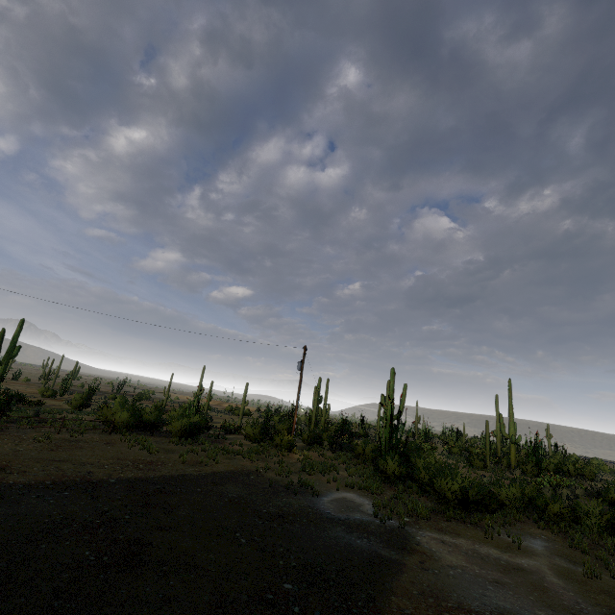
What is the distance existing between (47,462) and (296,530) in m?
9.48

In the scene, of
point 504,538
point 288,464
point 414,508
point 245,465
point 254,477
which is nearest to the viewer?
point 504,538

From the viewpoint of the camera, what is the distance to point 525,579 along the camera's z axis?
27.4 feet

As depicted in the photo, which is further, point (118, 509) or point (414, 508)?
point (414, 508)

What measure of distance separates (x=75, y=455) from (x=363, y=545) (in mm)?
12409

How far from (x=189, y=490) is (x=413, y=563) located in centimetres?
750

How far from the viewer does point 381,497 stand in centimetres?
1487

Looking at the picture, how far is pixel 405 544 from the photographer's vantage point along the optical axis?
30.9ft

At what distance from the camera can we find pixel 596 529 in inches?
556

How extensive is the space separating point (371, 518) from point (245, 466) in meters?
7.81

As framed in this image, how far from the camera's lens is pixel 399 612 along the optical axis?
590 centimetres

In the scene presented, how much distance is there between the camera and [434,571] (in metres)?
7.96

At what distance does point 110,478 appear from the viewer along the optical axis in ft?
35.6

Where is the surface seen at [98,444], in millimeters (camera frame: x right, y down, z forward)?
(-10647, 6975, 15664)

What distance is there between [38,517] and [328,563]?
678 cm

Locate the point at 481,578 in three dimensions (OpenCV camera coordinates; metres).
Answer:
(4.56, 7.07, 8.04)

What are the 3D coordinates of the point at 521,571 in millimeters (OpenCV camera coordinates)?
(6182, 7626, 8891)

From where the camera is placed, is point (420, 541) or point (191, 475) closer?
point (420, 541)

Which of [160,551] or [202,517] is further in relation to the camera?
[202,517]

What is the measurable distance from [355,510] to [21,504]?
34.0 ft

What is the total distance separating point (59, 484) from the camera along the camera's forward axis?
9.22m

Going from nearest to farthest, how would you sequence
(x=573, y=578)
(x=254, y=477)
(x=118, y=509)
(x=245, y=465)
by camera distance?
(x=118, y=509) → (x=573, y=578) → (x=254, y=477) → (x=245, y=465)

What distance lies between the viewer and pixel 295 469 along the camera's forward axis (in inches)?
706
